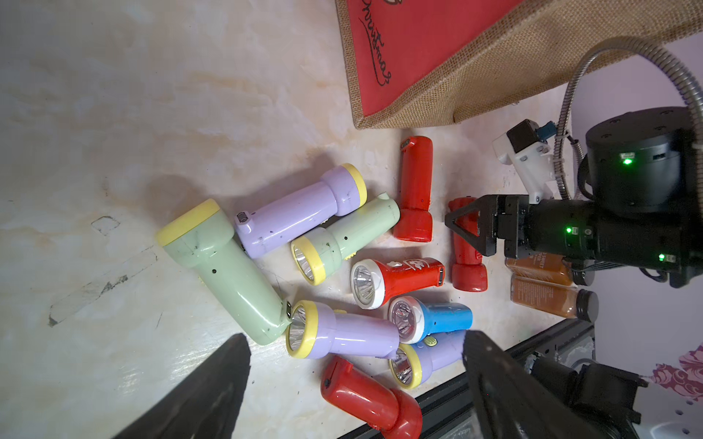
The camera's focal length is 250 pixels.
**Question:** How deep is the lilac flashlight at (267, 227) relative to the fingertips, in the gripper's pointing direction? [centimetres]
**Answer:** 11.4 centimetres

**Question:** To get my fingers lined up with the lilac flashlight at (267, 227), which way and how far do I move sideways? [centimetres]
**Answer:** Left: 7.2 centimetres

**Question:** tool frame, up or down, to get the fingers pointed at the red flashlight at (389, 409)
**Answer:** Down

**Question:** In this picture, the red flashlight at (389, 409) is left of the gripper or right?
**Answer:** Right

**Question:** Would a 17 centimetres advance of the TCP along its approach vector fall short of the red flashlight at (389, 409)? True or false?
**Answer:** False

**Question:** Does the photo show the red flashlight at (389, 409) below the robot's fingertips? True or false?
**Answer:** True

